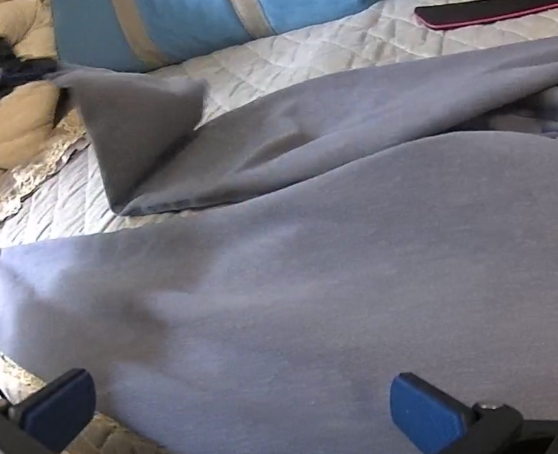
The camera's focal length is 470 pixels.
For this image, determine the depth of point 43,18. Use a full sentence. Point 43,18 sits 71.6 cm from the camera.
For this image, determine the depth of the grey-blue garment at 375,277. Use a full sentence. The grey-blue garment at 375,277 sits 21.8 cm from the camera.
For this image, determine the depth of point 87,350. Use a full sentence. Point 87,350 sits 27.4 cm from the camera.
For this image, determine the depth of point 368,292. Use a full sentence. Point 368,292 sits 21.5 cm from the camera.
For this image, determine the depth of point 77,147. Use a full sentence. Point 77,147 sits 62.9 cm from the camera.
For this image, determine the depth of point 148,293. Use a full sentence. Point 148,293 sits 28.7 cm from the camera.
